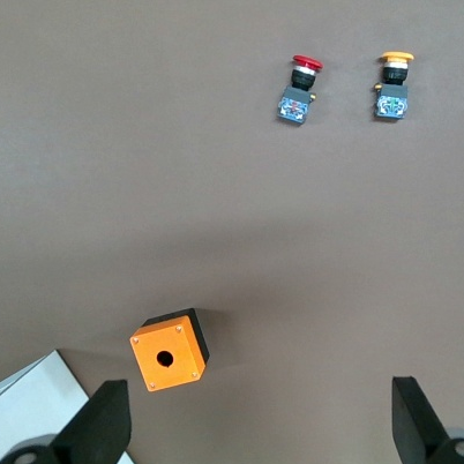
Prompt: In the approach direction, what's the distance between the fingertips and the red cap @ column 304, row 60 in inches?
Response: 15.6 in.

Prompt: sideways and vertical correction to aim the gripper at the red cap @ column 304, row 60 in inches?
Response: 1.2 in right, 8.3 in up.

